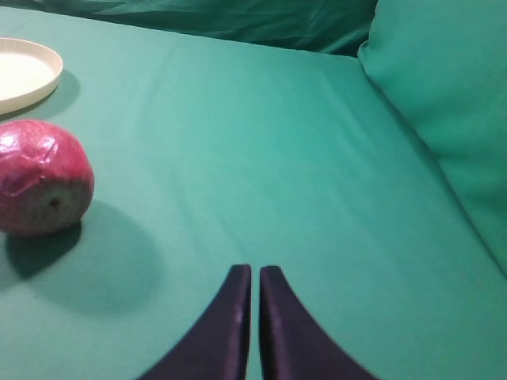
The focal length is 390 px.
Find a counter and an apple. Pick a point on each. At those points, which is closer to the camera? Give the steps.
Counter: pixel (301, 158), depth: about 40.5 cm
Apple: pixel (42, 178), depth: about 23.5 cm
Comparison: 23.5 < 40.5
Closer: apple
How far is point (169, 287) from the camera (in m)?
0.27
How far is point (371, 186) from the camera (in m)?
0.38
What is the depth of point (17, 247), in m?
0.28
